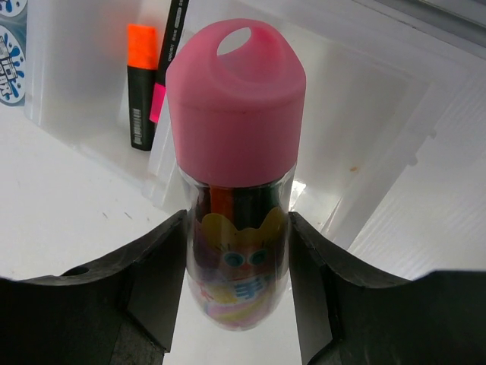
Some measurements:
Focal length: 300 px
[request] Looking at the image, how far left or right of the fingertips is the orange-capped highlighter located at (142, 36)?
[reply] It comes to 8.1 cm left.
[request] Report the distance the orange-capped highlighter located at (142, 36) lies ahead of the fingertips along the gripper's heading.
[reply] Close to 15.9 cm.
